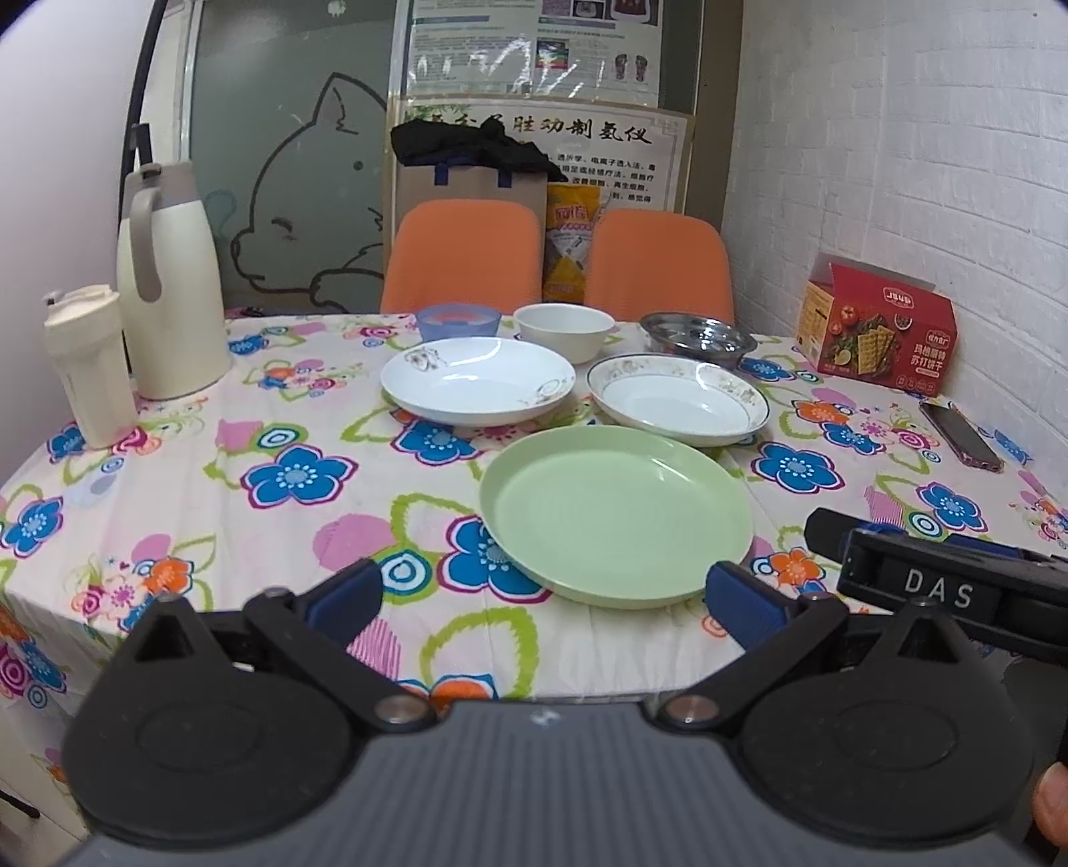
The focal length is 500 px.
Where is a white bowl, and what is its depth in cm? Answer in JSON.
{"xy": [691, 401], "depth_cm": 49.7}
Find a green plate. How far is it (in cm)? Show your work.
Location: (609, 516)
Endpoints: (479, 495), (752, 538)
Apparent size = sqrt((752 - 479)^2 + (538 - 495)^2) = 276 px
True size: about 17.7 cm
Depth = focal length * true size / apparent size = 500 * 17.7 / 276 = 32.1 cm
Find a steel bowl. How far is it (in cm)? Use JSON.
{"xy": [735, 341], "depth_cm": 57.9}
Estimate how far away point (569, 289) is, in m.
1.43
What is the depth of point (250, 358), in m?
0.53
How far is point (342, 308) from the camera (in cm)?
160.9
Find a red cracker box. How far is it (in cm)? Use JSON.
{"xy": [869, 323], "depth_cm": 57.0}
